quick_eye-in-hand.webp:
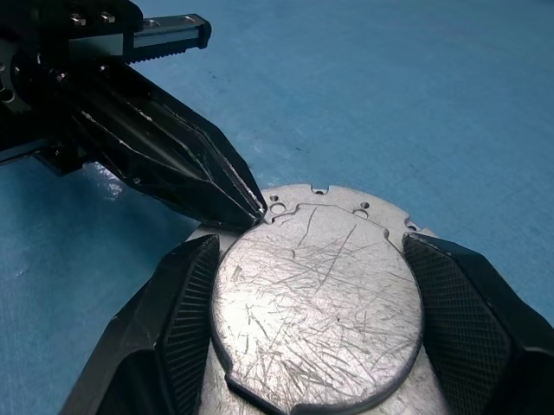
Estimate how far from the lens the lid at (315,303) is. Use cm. 8.4
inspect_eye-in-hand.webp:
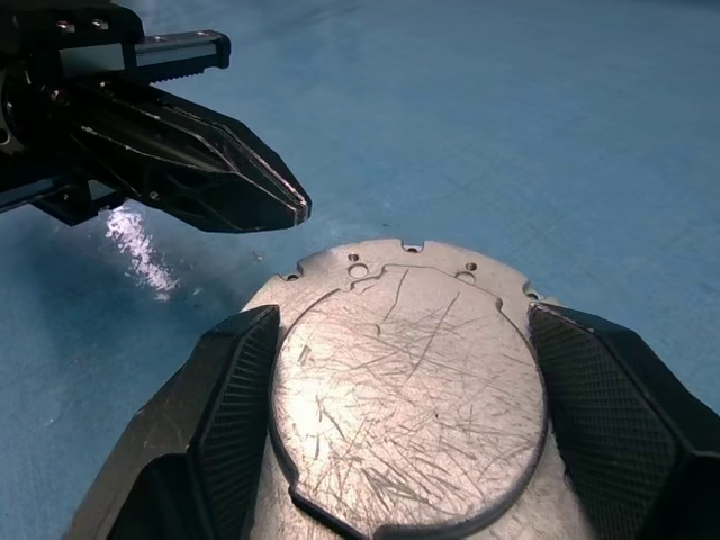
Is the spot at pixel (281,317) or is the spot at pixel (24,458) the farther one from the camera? spot at pixel (24,458)
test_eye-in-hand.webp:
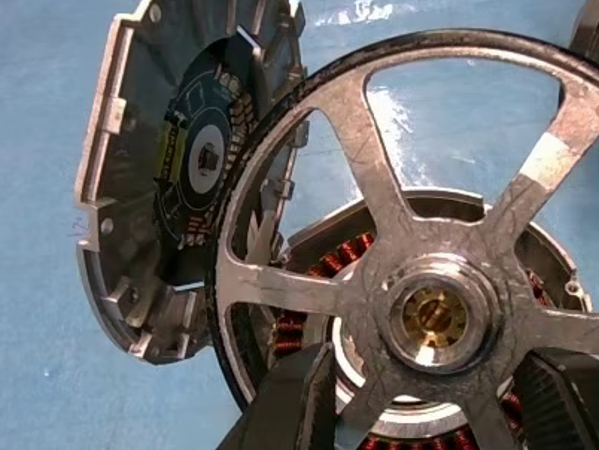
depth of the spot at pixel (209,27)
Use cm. 12.7
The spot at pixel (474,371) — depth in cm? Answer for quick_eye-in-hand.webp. 6.7
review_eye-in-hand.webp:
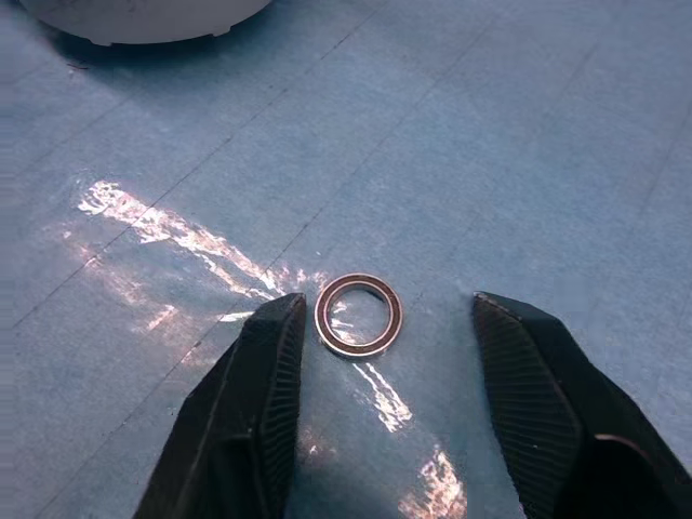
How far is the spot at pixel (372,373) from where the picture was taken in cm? 10.0
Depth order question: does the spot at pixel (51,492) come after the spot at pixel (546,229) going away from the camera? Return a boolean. false
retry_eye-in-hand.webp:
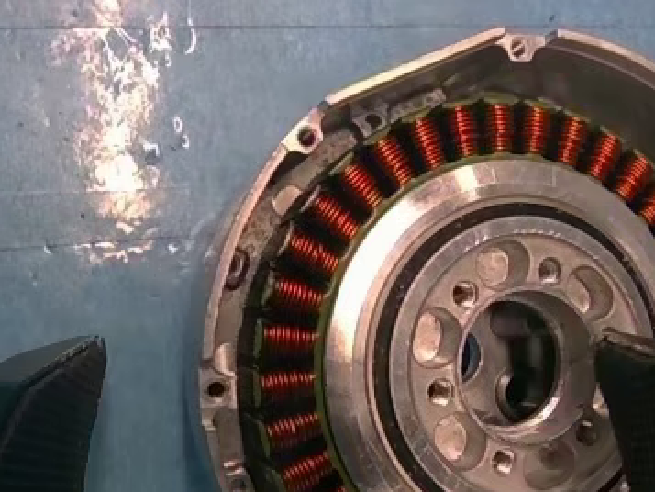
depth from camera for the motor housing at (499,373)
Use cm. 11.8
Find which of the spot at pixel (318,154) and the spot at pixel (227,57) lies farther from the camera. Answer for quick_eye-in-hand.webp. spot at pixel (227,57)
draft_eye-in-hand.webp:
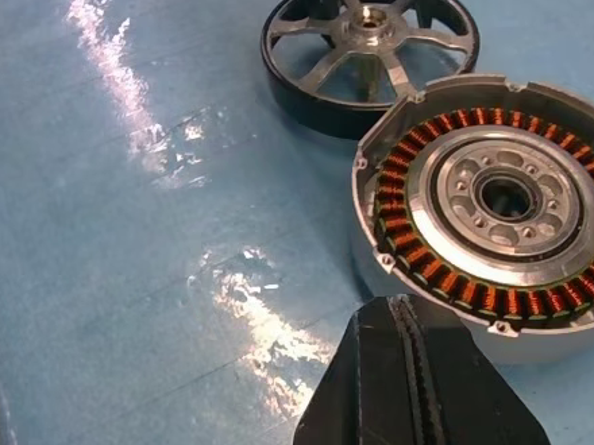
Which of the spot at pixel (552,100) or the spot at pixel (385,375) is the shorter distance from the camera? spot at pixel (385,375)
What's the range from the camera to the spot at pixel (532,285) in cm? 14.5
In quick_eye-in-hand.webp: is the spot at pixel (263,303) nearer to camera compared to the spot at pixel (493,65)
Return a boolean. true
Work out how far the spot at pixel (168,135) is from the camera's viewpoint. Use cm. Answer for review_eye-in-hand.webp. 12.7
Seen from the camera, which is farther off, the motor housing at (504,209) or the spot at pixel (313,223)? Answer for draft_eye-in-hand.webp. spot at pixel (313,223)
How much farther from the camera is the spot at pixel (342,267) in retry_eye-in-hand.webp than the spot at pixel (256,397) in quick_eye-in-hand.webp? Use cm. 4.2
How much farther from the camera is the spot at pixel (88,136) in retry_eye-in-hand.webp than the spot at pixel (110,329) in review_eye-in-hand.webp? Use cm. 2.2
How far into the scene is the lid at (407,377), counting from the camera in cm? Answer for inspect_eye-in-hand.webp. 8.9
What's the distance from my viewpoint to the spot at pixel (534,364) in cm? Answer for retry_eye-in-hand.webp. 11.8
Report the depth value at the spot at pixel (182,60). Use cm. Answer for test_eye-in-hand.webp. 12.2
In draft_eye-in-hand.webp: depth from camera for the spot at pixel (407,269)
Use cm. 15.1
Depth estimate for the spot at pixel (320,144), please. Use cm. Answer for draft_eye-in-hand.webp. 21.4
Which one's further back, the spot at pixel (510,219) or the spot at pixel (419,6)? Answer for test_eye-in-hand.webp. spot at pixel (419,6)
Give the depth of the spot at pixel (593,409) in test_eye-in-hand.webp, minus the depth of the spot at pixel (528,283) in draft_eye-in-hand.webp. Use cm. -7.6
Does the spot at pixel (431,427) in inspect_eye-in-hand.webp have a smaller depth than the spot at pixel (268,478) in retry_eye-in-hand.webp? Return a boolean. true
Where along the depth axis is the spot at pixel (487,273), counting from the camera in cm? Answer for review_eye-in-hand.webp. 11.4
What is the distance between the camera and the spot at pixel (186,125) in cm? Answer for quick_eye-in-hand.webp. 10.6
